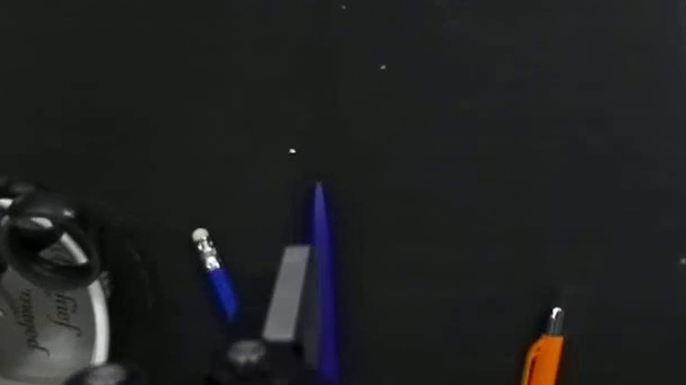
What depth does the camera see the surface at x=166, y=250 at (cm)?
The depth is 33.4 cm.
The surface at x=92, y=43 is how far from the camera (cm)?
Looks like 33.1 cm.
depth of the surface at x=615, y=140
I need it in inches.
I'd estimate 13.9 in.
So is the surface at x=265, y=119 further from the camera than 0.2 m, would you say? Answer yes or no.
yes
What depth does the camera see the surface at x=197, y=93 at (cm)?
Roughly 33.5 cm.
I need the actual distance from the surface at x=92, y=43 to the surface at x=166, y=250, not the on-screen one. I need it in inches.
Looks like 3.7 in.
